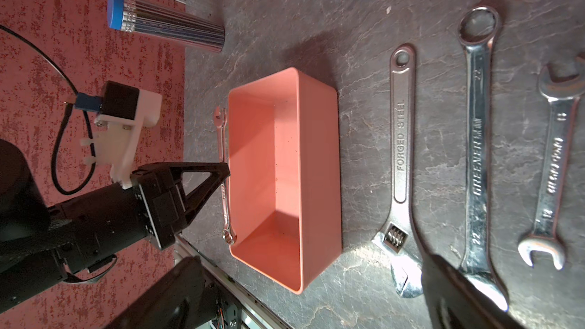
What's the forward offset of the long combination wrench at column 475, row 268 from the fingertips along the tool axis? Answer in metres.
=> Close to 0.081 m.
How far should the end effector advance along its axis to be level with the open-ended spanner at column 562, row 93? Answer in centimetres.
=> Approximately 11.4 cm.
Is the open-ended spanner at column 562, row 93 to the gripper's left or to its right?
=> The answer is right.
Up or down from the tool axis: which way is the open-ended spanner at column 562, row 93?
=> In the tool frame, pointing straight at the open-ended spanner at column 562, row 93 requires the gripper to move up.
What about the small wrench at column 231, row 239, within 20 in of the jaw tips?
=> Yes.
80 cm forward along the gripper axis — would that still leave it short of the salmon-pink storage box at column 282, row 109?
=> No.
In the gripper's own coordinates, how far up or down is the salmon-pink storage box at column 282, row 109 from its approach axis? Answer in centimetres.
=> For the arm to point straight at the salmon-pink storage box at column 282, row 109, its up/down shift in the gripper frame is 5.4 cm down.
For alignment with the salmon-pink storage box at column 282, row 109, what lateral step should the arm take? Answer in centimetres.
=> Roughly 4.5 cm to the left for the salmon-pink storage box at column 282, row 109.
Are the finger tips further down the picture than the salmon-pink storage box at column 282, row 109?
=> Yes.
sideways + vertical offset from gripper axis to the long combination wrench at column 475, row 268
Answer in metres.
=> The sideways and vertical offset from the gripper's axis to the long combination wrench at column 475, row 268 is 0.151 m to the right and 0.107 m down.
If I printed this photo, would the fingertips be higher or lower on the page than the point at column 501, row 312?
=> The fingertips are higher in the photo.
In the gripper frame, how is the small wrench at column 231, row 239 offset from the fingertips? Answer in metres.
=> Measured from the fingertips in the tool frame, the small wrench at column 231, row 239 lies 0.112 m to the left, 0.186 m down and 0.180 m forward.
